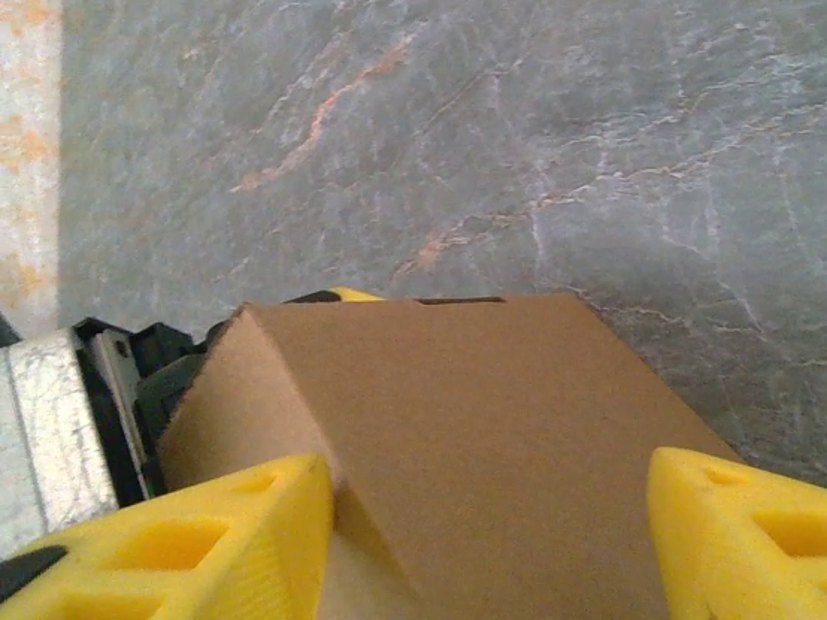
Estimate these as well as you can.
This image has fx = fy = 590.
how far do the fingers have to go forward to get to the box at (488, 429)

1.4 inches

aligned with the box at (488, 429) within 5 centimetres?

yes

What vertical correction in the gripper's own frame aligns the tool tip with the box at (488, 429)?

0.9 inches down

